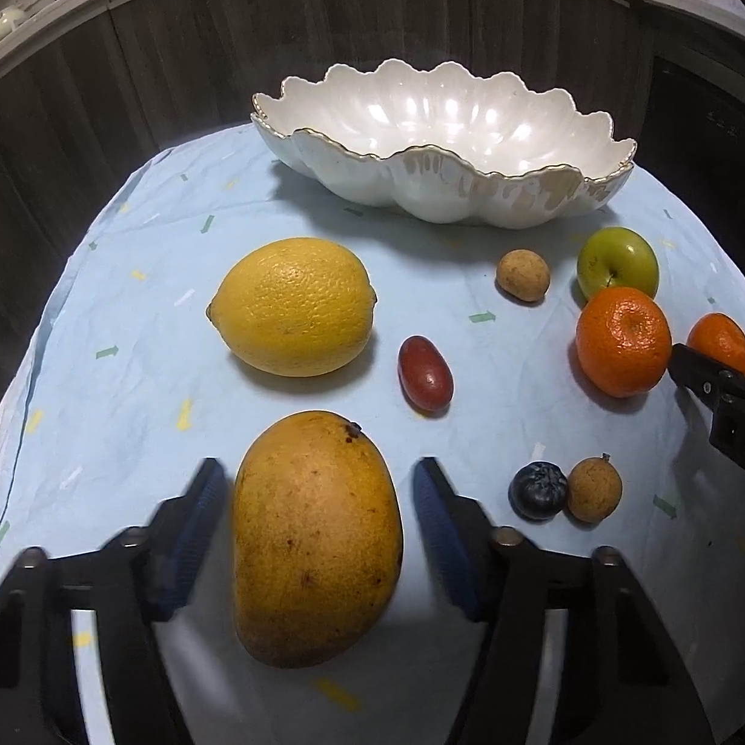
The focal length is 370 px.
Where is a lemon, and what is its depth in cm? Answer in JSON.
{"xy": [294, 309], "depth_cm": 12.0}
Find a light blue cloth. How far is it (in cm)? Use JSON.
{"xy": [126, 387], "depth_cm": 16.0}
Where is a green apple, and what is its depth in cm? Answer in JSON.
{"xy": [617, 257], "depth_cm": 12.8}
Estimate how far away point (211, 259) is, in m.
0.208
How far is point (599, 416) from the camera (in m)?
0.122
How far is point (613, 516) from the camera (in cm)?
9.8
